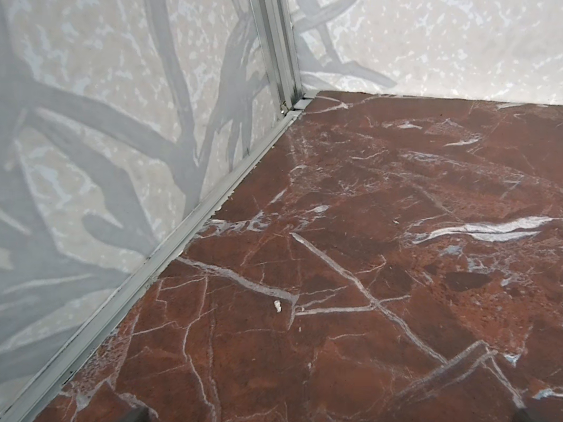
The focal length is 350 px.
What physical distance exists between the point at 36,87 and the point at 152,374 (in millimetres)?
202

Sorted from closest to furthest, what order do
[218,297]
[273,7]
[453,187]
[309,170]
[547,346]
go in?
[547,346]
[218,297]
[453,187]
[309,170]
[273,7]

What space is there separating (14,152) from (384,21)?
0.37 metres

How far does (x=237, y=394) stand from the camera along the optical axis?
19.6 cm

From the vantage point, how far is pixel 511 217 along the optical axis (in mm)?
238

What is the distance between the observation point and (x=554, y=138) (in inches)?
11.45

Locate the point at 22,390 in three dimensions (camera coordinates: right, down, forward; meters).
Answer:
(-0.189, 0.126, 0.291)

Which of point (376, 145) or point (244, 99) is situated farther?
point (244, 99)

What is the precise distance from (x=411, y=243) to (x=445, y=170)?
0.09 metres

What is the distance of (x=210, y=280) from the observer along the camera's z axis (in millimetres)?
262

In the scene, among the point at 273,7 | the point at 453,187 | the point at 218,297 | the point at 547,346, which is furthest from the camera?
the point at 273,7

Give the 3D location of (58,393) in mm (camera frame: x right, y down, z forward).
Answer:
(-127, 100, 224)

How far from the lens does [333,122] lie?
389mm

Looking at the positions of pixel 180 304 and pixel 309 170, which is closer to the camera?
pixel 180 304

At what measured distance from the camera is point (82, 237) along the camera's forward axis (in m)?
0.32

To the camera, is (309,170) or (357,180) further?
(309,170)

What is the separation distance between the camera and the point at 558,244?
211 mm

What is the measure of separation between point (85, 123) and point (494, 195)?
32.4 cm

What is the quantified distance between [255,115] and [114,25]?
19.5cm

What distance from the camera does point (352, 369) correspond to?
0.618 feet

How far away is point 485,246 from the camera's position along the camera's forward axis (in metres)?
0.23

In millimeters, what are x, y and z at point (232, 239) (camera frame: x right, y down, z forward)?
(-36, 22, 288)

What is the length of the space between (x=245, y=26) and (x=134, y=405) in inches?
15.24
